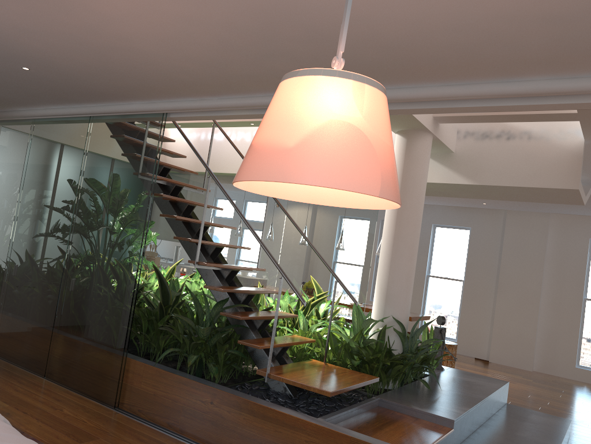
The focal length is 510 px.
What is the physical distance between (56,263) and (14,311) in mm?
729

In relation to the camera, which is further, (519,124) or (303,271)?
(303,271)

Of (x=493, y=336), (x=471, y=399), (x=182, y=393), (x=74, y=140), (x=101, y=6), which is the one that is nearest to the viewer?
(x=101, y=6)

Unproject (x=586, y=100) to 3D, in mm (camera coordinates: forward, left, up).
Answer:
(2472, -1403, 587)

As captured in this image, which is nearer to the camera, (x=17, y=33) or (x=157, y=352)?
(x=17, y=33)

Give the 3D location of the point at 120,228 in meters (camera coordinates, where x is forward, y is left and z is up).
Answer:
(4.07, 1.39, -0.05)

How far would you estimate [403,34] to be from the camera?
221 cm

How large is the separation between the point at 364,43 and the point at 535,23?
28.3 inches

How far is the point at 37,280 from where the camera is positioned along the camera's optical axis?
15.0 ft

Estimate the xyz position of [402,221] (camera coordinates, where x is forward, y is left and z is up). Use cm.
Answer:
(442, -92, 0)

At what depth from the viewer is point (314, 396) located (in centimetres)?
364

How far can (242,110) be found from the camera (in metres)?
3.64

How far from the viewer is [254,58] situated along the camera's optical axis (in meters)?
2.73

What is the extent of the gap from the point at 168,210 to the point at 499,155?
3115 mm

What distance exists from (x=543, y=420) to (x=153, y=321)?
3706 millimetres

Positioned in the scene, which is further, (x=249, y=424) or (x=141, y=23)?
(x=249, y=424)

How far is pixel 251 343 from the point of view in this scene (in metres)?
3.57

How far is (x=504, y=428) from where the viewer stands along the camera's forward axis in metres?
4.33

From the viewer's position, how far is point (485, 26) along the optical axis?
2.04 m

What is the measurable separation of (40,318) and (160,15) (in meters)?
3.20

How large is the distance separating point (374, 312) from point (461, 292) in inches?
223

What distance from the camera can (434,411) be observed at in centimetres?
372

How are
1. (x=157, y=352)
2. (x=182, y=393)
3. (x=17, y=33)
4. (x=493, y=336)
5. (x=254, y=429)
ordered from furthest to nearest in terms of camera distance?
(x=493, y=336)
(x=157, y=352)
(x=182, y=393)
(x=254, y=429)
(x=17, y=33)
